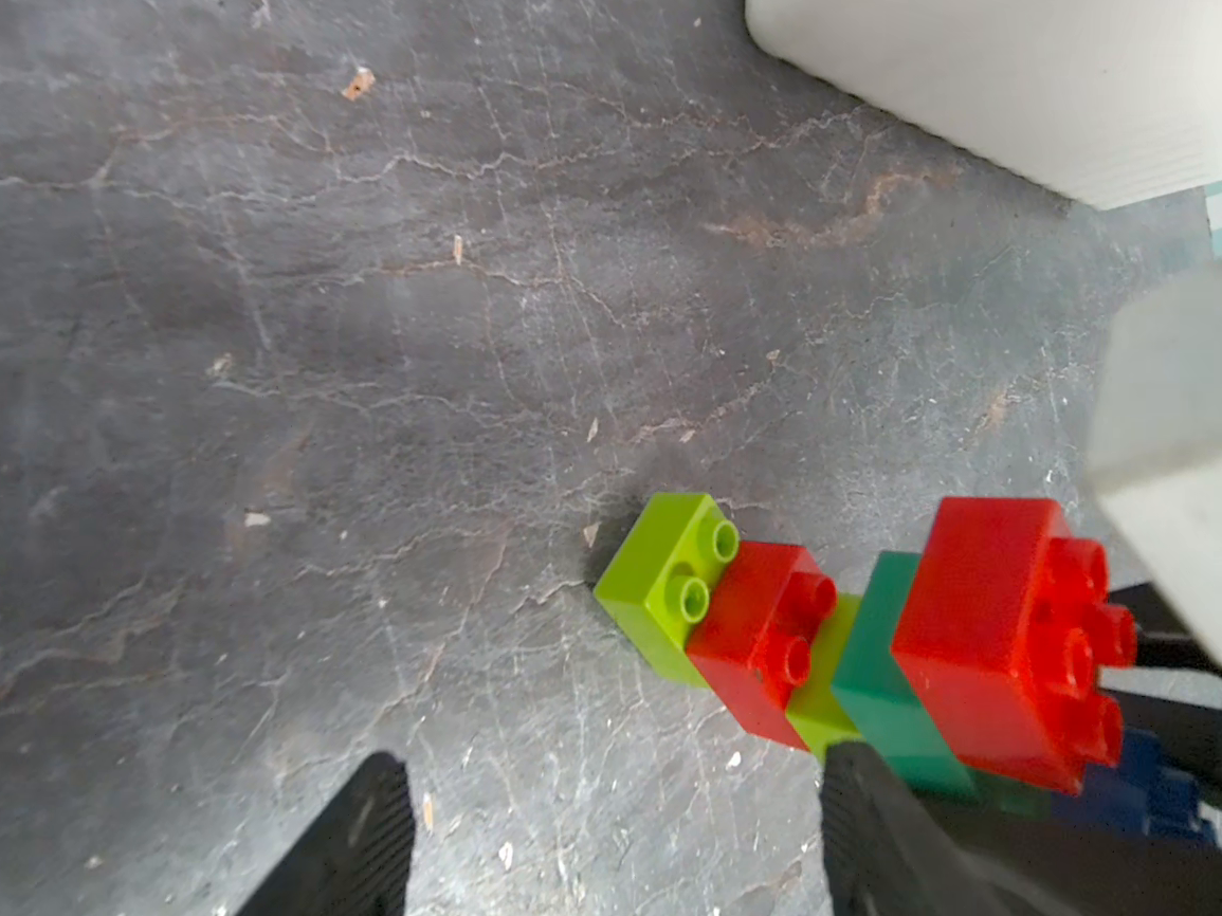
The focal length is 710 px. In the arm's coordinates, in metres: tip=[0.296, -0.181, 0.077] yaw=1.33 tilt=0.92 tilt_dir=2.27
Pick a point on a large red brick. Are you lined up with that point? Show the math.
Large red brick: at (997, 631)
Where the gripper would land, going straight down: (414, 714)
Gap right in the image: about 0.052 m
Gap up in the image: about 0.019 m
Image right, in the arm's axes = (cos(yaw), sin(yaw)) = (cos(1.33), sin(1.33)) = (0.238, 0.971)
Image up, in the arm's axes = (-sin(yaw), cos(yaw)) = (-0.971, 0.238)
Move = gap right * image right + gap up * image up = 0.052 * (0.238, 0.971) + 0.019 * (-0.971, 0.238) = (-0.006, 0.055) m
Target = tip + move = (0.296, -0.181) + (-0.006, 0.055) = (0.290, -0.126) m
Distance to move = sqrt((-0.006)^2 + 0.055^2) = 0.055 m
Lined up (within 0.02 m)? 0.055 >= 0.02, so no
